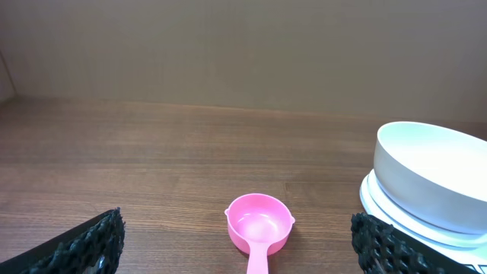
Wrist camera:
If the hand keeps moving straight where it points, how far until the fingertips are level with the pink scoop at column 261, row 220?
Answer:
Approx. 160mm.
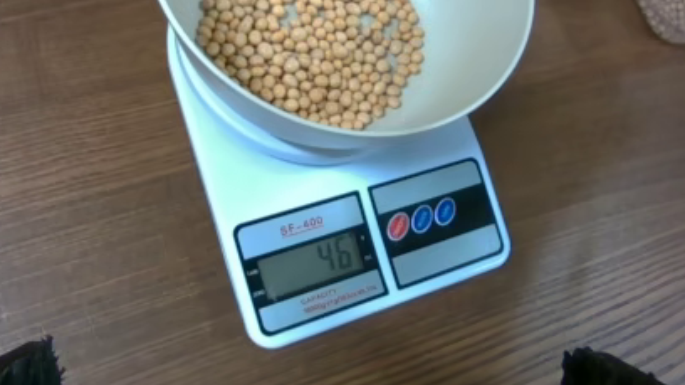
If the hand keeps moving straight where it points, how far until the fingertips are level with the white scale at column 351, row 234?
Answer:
Approx. 168mm.
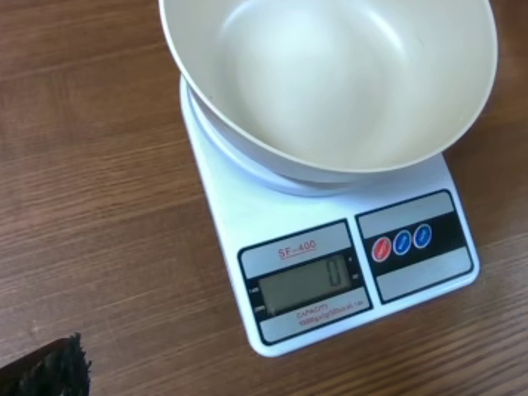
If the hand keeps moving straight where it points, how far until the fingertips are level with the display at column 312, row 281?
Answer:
Approx. 155mm.
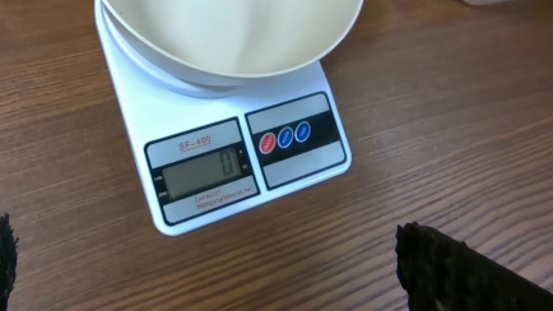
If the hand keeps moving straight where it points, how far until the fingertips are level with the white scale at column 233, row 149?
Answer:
Approx. 167mm.
